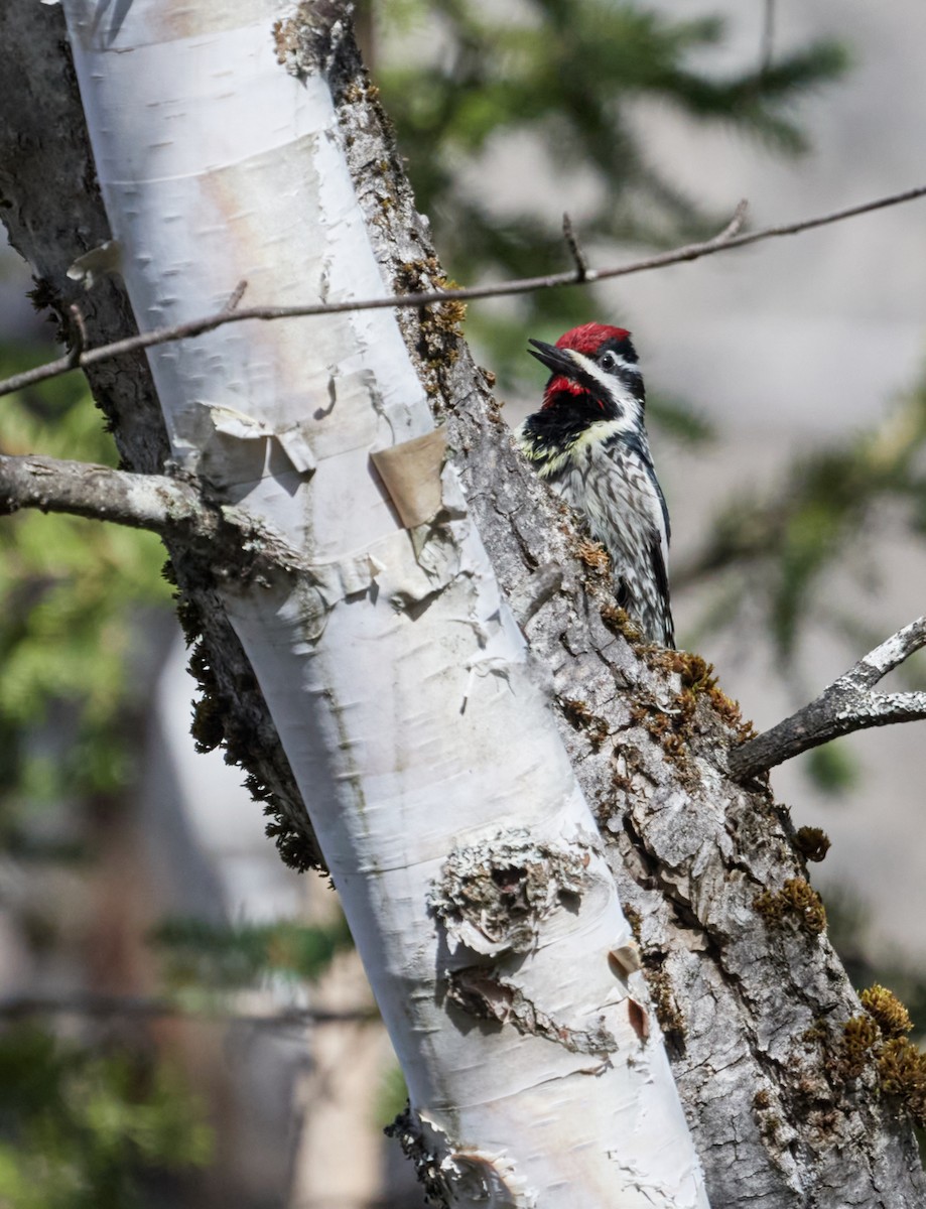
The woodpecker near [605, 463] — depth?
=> approx. 80.4 cm
